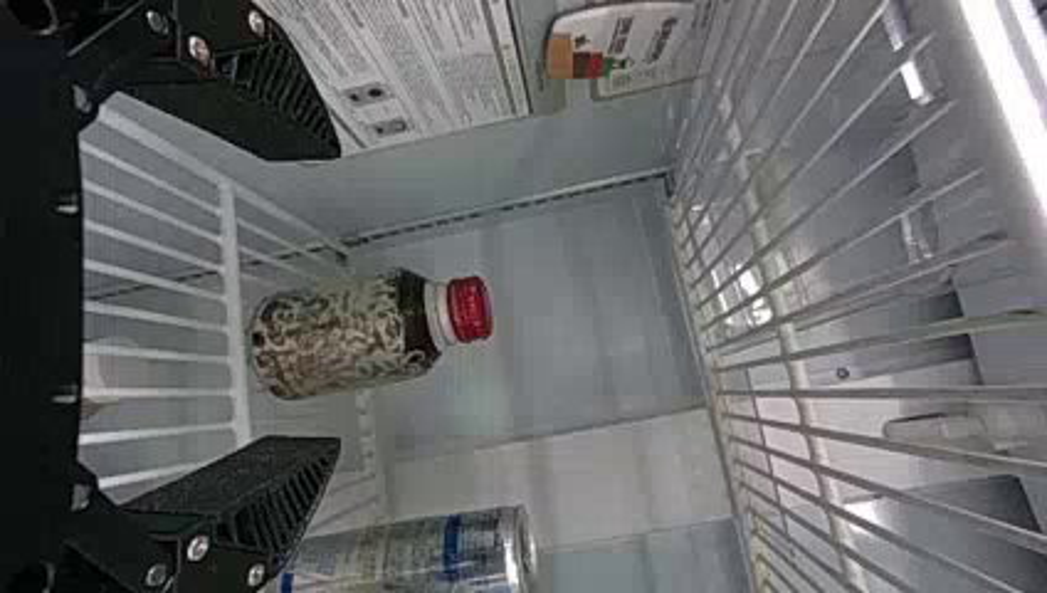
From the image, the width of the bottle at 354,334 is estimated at 0.058 metres.
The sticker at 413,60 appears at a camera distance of 0.251 metres.
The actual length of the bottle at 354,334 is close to 0.130 metres.
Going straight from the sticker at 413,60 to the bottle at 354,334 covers 0.140 metres.
